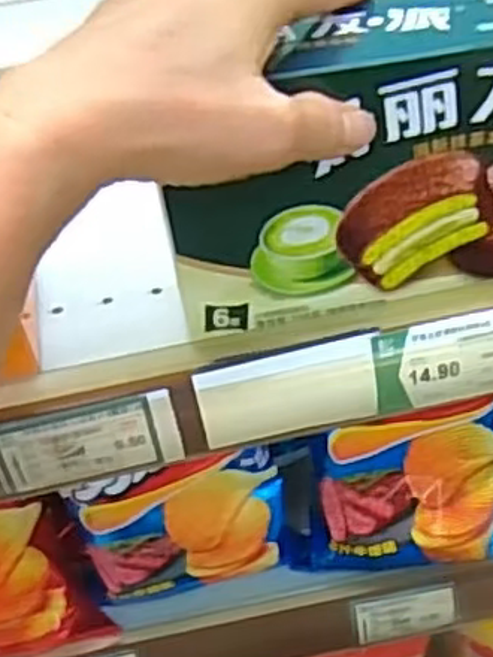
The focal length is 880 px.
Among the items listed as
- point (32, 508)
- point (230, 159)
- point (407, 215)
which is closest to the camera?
point (230, 159)

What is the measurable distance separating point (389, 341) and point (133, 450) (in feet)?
0.377

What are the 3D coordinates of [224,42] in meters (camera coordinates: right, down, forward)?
(-0.006, -0.082, 0.272)

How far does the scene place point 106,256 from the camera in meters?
0.433

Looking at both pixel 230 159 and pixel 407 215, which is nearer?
pixel 230 159

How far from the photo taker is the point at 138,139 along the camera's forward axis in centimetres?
26.2

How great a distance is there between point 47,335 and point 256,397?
9.9cm

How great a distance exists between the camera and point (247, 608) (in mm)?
501

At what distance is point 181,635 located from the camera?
0.495 metres

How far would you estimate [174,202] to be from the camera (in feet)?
1.094

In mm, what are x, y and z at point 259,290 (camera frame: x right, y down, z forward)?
(6, -14, 362)

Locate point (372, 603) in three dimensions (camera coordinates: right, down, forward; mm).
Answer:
(74, 162, 501)

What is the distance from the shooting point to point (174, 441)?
0.370 m

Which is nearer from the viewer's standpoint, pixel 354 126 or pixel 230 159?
pixel 230 159

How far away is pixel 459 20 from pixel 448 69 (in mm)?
24

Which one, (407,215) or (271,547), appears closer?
(407,215)

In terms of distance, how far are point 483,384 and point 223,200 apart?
138 millimetres

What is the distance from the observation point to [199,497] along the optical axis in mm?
454

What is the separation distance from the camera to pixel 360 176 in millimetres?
336

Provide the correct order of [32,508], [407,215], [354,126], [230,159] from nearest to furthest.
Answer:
[230,159]
[354,126]
[407,215]
[32,508]

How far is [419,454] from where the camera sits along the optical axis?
455mm

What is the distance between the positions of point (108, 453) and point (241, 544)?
0.461ft

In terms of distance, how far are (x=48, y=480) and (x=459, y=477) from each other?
0.703ft
